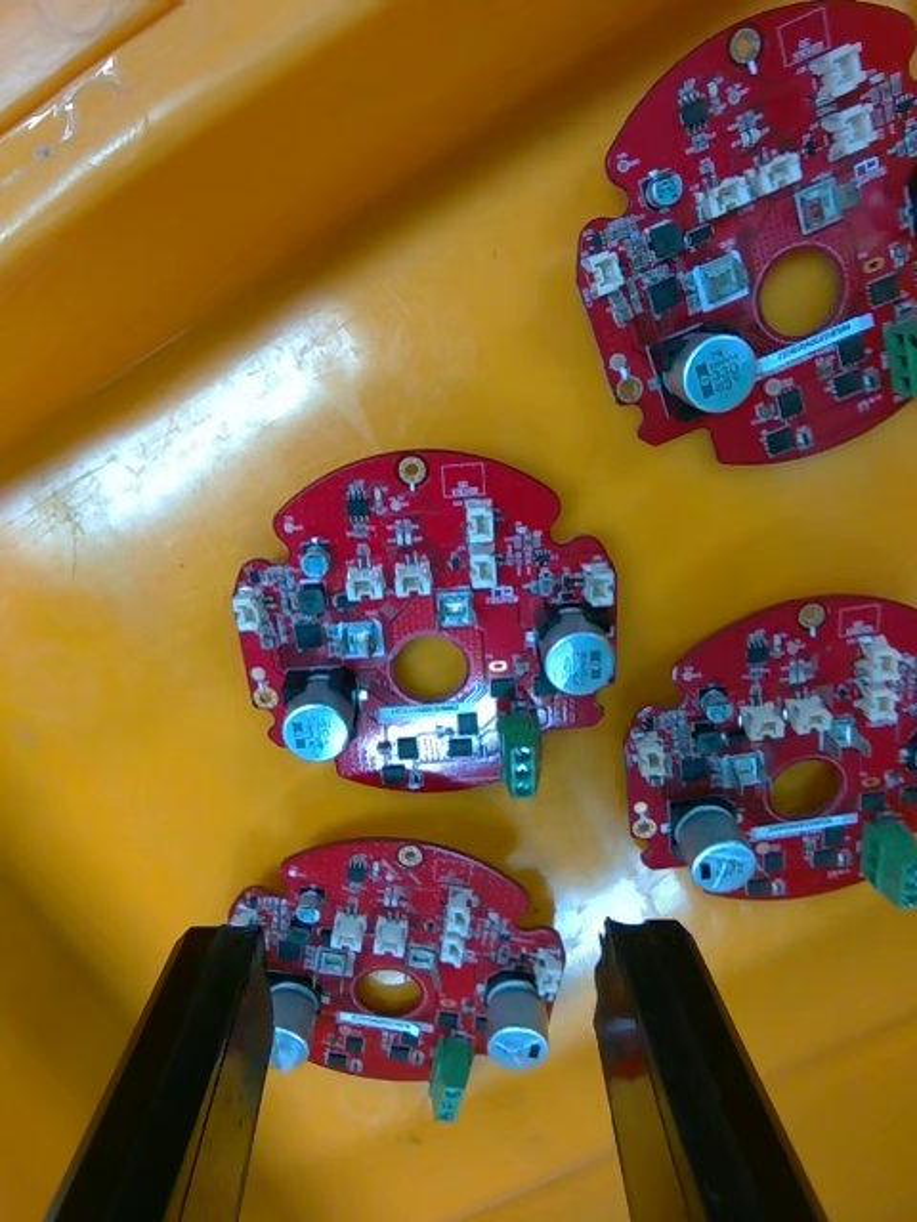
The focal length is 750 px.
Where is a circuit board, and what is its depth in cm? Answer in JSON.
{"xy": [362, 566], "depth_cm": 17.5}
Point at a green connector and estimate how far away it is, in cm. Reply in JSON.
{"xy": [883, 850], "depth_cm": 19.0}
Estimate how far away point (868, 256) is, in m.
0.162
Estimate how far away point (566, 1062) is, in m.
0.224
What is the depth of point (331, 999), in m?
0.212
